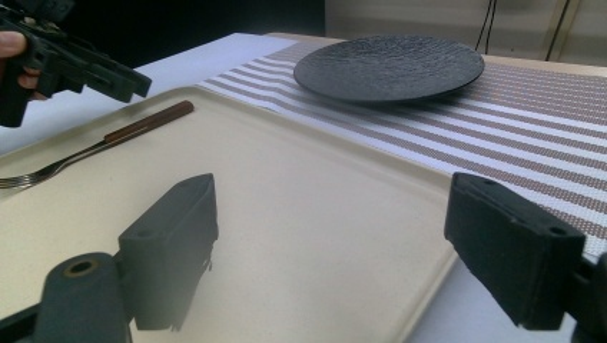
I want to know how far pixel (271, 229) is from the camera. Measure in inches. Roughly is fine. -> around 8 inches
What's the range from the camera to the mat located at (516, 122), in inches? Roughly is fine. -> around 10 inches
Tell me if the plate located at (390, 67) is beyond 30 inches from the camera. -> no
